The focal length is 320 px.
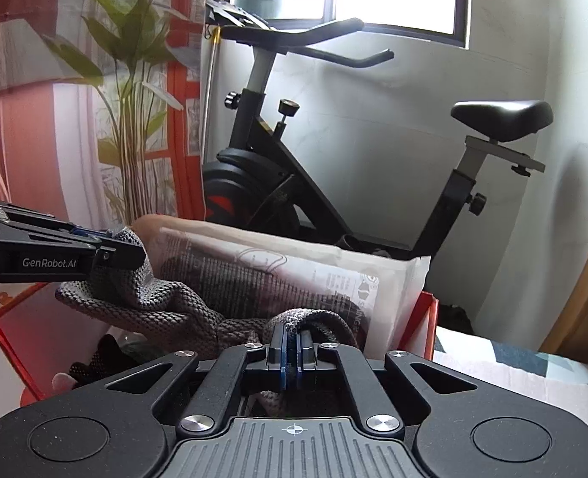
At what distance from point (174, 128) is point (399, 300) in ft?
2.14

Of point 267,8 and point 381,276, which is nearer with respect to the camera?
point 381,276

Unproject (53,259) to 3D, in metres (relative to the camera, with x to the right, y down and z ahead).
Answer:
(-0.116, 0.008, 0.120)

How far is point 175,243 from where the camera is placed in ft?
0.91

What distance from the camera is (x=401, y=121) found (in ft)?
2.95

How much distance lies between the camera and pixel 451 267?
3.289 ft

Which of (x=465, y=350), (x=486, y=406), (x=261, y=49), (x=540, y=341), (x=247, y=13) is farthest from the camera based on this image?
(x=247, y=13)

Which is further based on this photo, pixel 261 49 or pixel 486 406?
pixel 261 49

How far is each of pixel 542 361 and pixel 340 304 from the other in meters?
0.36

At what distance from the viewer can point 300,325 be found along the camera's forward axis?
0.14 meters

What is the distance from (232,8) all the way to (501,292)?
1164 millimetres

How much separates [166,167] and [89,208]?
215 millimetres

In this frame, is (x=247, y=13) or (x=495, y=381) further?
(x=247, y=13)

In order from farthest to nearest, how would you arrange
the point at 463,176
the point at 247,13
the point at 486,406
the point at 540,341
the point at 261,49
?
1. the point at 247,13
2. the point at 261,49
3. the point at 463,176
4. the point at 540,341
5. the point at 486,406

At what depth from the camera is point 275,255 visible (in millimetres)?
248

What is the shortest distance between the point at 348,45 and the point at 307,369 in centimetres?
103.8

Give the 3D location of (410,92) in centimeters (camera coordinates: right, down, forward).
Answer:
(35.6, -45.7, 85.2)

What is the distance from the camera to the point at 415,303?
23.2 centimetres

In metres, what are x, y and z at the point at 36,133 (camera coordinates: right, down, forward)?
(-0.426, -0.183, 0.371)

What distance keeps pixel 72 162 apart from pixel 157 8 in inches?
14.32

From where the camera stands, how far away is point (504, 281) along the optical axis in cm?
80.8

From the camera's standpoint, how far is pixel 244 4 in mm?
1064

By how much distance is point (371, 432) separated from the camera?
57mm
